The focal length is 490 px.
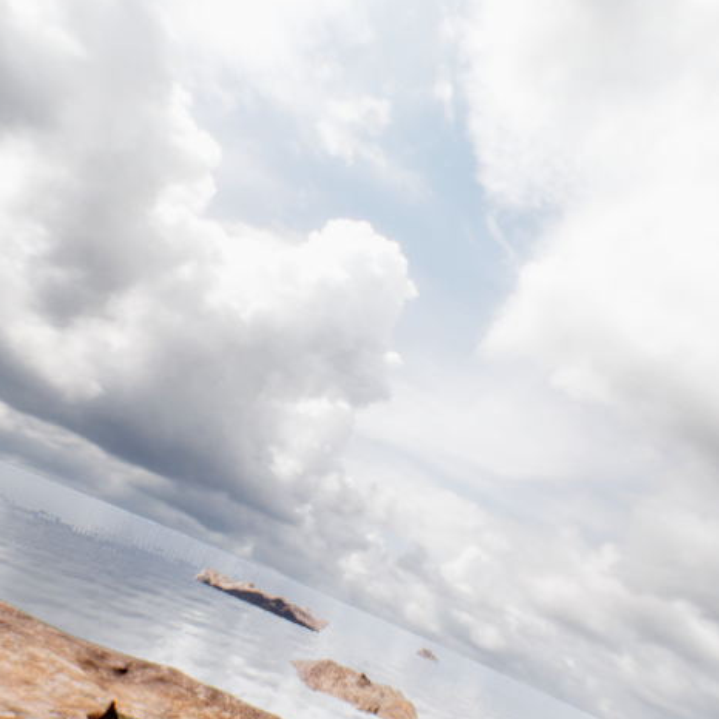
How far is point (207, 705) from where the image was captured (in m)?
43.1

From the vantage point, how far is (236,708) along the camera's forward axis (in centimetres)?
4551

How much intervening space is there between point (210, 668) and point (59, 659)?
187 ft

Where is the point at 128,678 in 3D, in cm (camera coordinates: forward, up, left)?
(4067, -2589, 1856)

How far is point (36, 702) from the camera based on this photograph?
86.6 feet

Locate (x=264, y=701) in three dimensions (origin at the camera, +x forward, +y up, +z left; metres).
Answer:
(76.94, -52.83, 14.43)

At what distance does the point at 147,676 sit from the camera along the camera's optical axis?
42.1 metres

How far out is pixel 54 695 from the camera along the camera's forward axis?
28.3 metres

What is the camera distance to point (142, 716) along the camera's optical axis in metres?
36.3

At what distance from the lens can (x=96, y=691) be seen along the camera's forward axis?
1225 inches

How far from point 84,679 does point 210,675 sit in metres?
53.9

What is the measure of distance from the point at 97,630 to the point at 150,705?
154ft

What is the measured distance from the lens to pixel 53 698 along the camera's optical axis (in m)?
27.8

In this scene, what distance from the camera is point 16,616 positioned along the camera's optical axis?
123 ft

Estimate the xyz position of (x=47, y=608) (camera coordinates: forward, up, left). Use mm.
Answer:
(75910, -37766, 46859)
